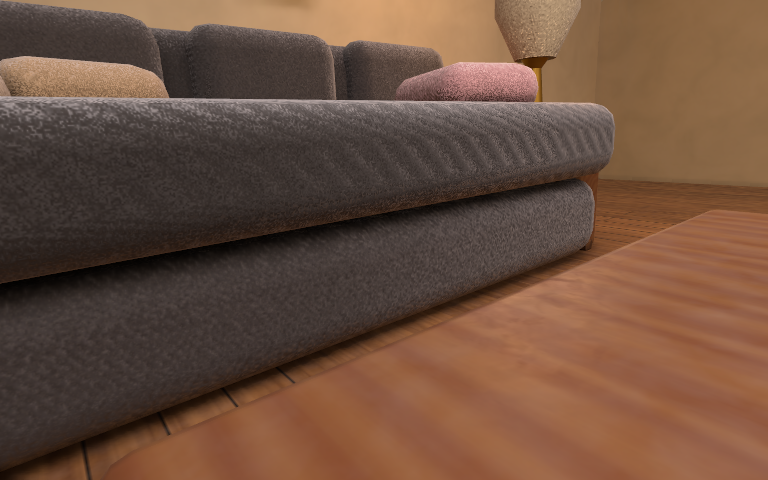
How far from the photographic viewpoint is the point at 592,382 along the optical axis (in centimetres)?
27.0

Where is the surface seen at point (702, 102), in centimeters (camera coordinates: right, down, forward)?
(280.9, -121.3, 386.0)

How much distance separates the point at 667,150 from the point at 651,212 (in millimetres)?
1743

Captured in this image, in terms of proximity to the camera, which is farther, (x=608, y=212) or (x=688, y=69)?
(x=688, y=69)

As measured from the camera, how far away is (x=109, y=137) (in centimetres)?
71.9

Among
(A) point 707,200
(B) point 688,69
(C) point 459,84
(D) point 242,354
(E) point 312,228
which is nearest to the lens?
(D) point 242,354

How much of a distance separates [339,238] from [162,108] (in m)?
0.501

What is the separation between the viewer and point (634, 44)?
4.196 m

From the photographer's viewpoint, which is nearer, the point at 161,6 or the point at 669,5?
the point at 161,6

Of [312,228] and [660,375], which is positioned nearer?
[660,375]

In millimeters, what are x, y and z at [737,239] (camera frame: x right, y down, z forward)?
(462, -1, 572)

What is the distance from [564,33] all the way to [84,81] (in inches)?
70.15

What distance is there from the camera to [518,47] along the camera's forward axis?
191.9 centimetres

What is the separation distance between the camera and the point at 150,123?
0.757 m

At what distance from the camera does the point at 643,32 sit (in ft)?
13.512

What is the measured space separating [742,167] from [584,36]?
1.805 metres

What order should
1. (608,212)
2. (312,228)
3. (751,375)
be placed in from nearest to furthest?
1. (751,375)
2. (312,228)
3. (608,212)

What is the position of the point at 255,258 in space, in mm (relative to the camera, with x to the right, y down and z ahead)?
(-291, 42, 991)

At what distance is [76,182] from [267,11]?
1949 millimetres

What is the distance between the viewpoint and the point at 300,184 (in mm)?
939

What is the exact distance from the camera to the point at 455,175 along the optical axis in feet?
4.057

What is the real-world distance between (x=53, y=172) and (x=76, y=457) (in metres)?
0.551

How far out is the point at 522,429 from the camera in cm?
23.1
